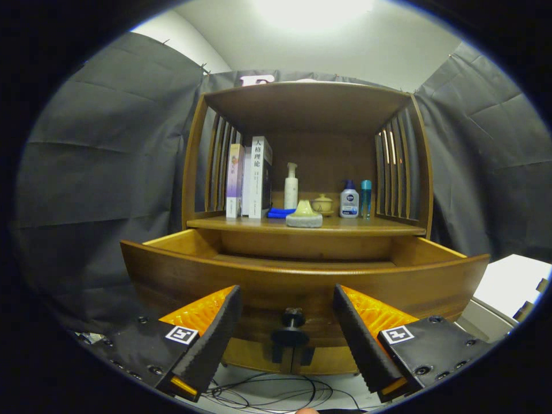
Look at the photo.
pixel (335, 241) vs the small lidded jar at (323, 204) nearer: Pixel (335, 241).
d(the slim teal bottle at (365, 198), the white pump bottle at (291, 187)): 247 mm.
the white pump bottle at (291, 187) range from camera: 589 mm.
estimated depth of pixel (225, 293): 126 mm.
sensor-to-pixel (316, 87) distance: 365 mm.
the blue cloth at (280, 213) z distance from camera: 534 mm.
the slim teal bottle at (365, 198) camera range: 566 mm.
